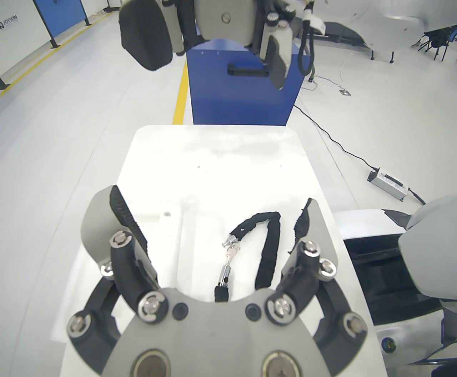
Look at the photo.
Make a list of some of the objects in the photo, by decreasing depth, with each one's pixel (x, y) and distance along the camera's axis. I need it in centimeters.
- silver power adapter: [379, 177]; 125.0 cm
- blue metal cabinet: [217, 96]; 63.5 cm

